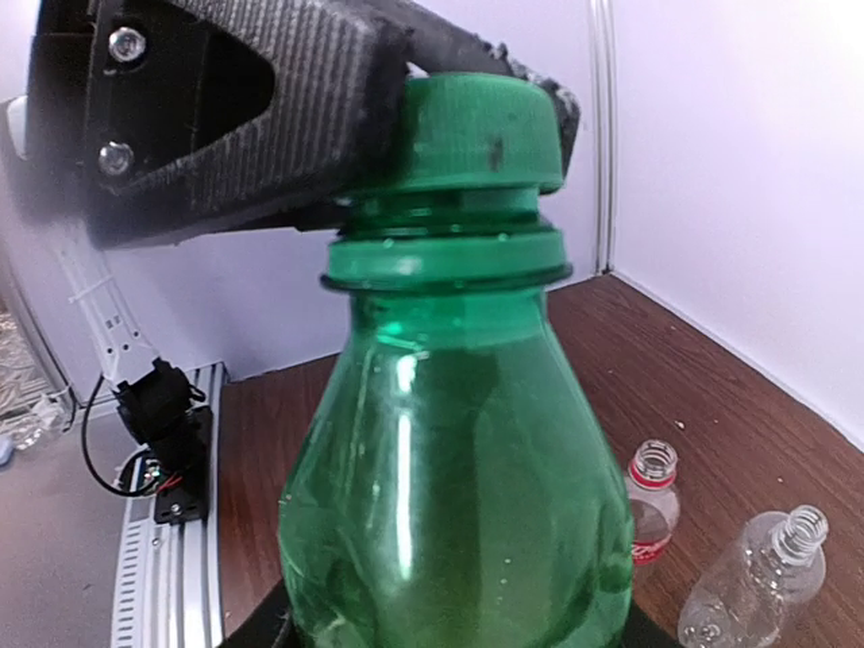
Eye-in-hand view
The in-plane displacement between the gripper axis and the green bottle amounts to 0.0 cm to the right and 4.5 cm up.
The in-plane displacement between the gripper axis and the red label amounts to 14.5 cm to the right and 17.2 cm down.
The forward offset of the red label from the gripper's fingertips along the approach axis is 12.3 cm.
